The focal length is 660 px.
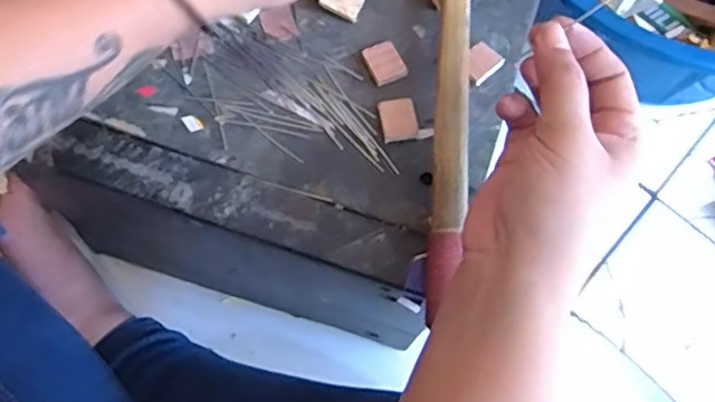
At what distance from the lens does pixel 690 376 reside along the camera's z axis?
21.47 inches

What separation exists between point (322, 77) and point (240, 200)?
9.1 cm

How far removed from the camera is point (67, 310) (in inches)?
19.29

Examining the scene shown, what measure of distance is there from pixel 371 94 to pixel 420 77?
3.3 cm

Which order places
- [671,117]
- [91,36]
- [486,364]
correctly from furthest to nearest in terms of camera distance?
1. [671,117]
2. [91,36]
3. [486,364]

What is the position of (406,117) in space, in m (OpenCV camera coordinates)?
(0.028, -0.048, 0.382)

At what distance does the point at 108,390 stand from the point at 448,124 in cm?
27.4

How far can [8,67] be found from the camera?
10.85 inches

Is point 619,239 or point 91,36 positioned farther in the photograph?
point 619,239

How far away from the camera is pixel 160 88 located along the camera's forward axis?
0.387 m

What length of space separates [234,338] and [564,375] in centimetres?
27.5

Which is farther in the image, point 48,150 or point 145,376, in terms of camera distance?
point 145,376

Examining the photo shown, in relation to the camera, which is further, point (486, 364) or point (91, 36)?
point (91, 36)

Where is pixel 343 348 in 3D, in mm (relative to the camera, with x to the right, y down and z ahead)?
(-11, 118, 524)

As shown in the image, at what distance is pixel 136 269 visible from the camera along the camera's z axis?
0.561 metres

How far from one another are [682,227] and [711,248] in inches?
1.19

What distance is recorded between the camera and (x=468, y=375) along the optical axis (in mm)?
260

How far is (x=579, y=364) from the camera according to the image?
1.791ft

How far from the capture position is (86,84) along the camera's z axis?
30.0 cm

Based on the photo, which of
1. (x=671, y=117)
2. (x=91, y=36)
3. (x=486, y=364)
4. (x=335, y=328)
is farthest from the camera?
(x=671, y=117)

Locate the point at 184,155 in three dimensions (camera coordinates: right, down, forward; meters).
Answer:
(-0.098, -0.026, 0.373)

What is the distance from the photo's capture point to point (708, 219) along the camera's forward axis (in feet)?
1.954

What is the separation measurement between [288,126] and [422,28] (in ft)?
0.357
